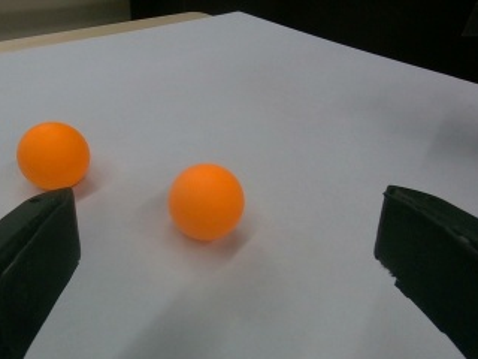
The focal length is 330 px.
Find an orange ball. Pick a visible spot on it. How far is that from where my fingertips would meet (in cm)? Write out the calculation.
Where the fingertips would meet: pixel (221, 201), depth ≈ 11.4 cm
Orange ball: pixel (53, 151), depth ≈ 17.8 cm
Forward = object depth − fingertip depth = 17.8 − 11.4 = 6.4 cm
Right of the fingertips ≈ -8.7 cm
Down from the fingertips ≈ -2.3 cm
Total distance = √(forward² + right² + down²) = √(6.4² + (-8.7)² + (-2.3)²) = 11.0 cm
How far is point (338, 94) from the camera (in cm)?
34.5
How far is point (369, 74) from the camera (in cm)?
40.3
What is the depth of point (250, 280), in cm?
16.2
